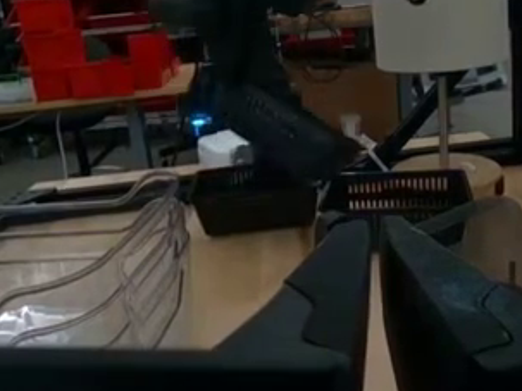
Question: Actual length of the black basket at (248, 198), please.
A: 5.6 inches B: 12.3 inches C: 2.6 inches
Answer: A

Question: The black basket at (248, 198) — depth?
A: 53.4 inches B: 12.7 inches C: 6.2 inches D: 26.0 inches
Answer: D

